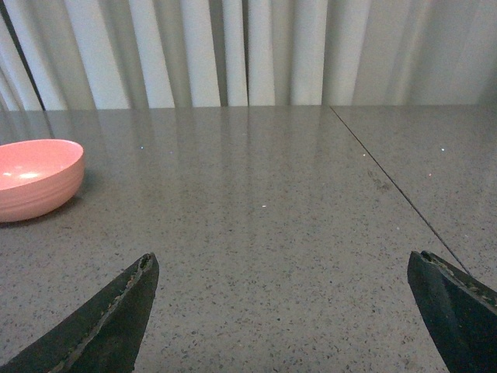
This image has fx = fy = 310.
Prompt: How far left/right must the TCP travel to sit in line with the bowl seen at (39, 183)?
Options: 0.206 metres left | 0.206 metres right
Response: 0.206 metres left

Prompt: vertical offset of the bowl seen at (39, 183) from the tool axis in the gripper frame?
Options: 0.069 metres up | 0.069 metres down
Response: 0.069 metres down

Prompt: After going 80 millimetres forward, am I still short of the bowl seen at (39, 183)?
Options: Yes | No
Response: Yes

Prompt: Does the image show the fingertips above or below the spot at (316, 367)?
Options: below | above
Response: above

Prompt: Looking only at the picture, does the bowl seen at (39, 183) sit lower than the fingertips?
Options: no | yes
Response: no

